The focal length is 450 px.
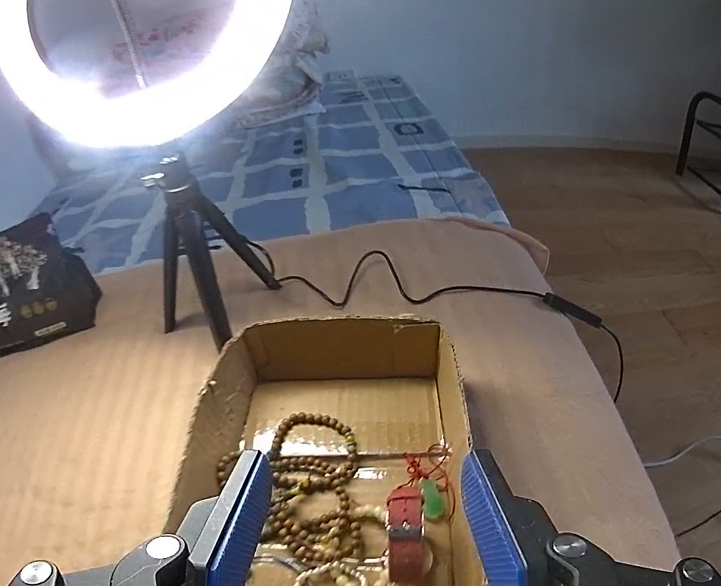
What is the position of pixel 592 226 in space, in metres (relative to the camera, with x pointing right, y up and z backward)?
(0.659, 0.205, -1.163)

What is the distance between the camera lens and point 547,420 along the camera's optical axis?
0.33 meters

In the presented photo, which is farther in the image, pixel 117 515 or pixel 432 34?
pixel 432 34

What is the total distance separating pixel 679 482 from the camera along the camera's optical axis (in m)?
0.55

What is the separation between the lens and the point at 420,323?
0.34m

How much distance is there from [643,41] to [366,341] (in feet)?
6.01

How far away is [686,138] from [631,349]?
1150mm

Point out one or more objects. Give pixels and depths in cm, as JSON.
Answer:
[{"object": "red watch strap", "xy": [406, 535], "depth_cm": 21.1}, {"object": "black tripod", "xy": [189, 252], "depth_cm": 37.0}, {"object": "black printed bag", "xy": [9, 289], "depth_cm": 42.9}, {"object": "open cardboard box", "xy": [332, 348], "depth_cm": 35.9}]

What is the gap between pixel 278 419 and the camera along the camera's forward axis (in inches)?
13.58

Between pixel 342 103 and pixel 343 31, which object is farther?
pixel 343 31

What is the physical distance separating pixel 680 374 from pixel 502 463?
0.67 meters

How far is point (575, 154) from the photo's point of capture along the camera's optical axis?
5.186 ft

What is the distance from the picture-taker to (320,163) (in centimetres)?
80.5

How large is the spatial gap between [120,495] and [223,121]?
3.134 feet

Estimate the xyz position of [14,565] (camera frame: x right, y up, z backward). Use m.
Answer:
(-0.297, -0.217, -0.244)

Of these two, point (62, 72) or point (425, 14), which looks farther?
point (425, 14)

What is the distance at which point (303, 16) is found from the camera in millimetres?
932

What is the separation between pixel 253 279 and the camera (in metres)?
0.52
